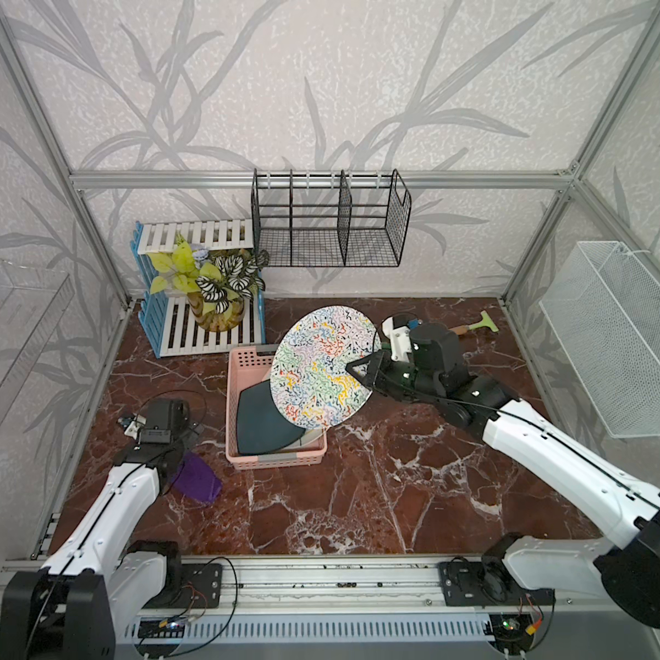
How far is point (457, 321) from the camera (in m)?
1.180
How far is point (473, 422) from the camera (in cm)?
55.1
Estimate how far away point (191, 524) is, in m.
0.825
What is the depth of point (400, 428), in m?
0.964
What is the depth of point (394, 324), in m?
0.726
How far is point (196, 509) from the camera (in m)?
0.845
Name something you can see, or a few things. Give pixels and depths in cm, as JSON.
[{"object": "blue white slatted crate", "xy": [168, 326], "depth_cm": 114.1}]
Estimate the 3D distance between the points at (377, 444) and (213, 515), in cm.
38.9
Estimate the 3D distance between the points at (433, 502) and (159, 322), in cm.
81.9
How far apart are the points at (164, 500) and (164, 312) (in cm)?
52.7
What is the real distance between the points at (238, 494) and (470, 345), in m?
0.730
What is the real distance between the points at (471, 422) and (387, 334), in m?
0.224
